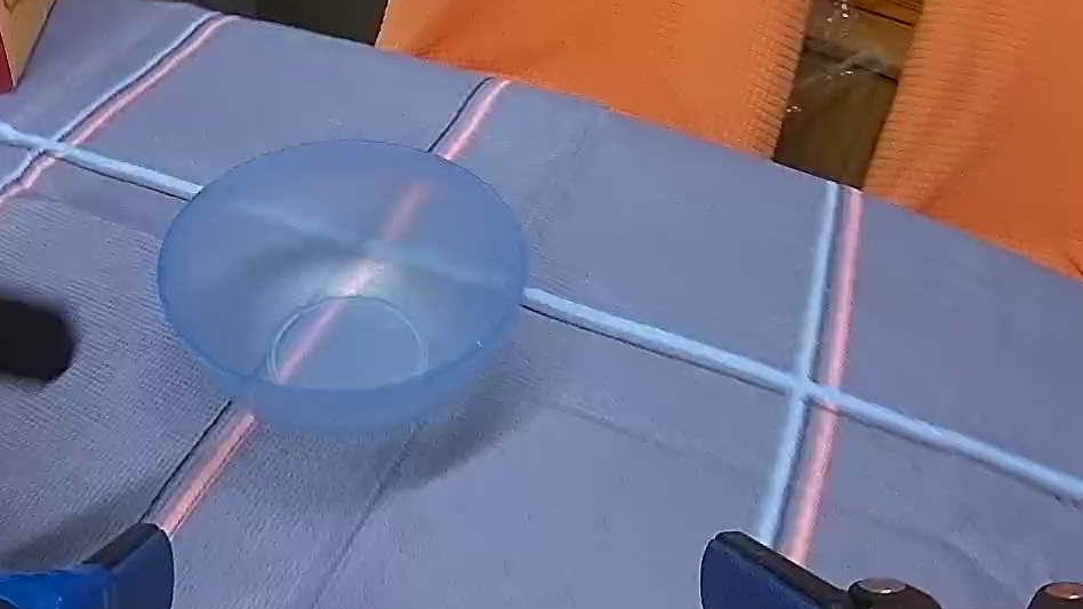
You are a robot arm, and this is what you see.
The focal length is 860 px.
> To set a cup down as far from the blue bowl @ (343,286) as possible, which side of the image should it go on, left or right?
Right
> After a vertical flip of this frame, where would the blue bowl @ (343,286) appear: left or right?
Left
